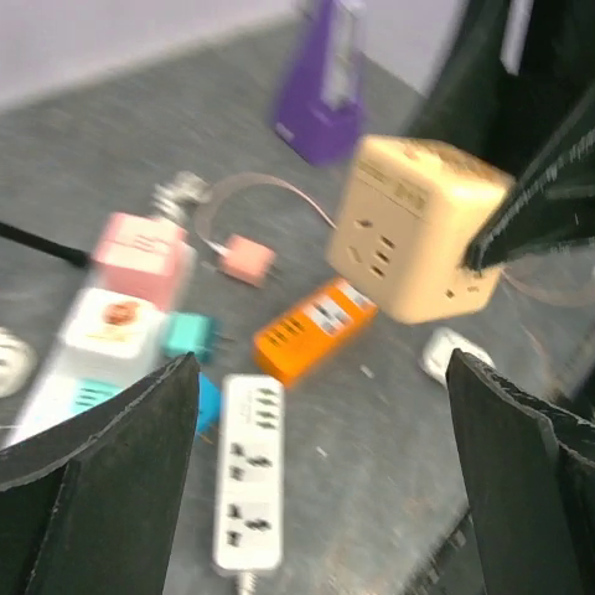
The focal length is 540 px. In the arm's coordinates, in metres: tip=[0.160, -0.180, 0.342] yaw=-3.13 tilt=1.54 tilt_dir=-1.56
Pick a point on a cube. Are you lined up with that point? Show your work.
Cube: pixel (414, 229)
Spot straight below the gripper: (253, 585)
Offset right in the image ~ 0.033 m
Offset up in the image ~ 0.060 m
Image right, in the arm's axes = (cos(yaw), sin(yaw)) = (cos(-3.13), sin(-3.13)) = (-1.000, -0.012)
Image up, in the arm's axes = (-sin(yaw), cos(yaw)) = (0.012, -1.000)
Move = offset right * image right + offset up * image up = 0.033 * (-1.000, -0.012) + 0.060 * (0.012, -1.000) = (-0.032, -0.060) m
Target = tip + move = (0.160, -0.180) + (-0.032, -0.060) = (0.128, -0.240) m
Length of the move = sqrt((-0.032)**2 + (-0.060)**2) = 0.068 m
Lined up (within 0.02 m)? 0.068 >= 0.02, so no
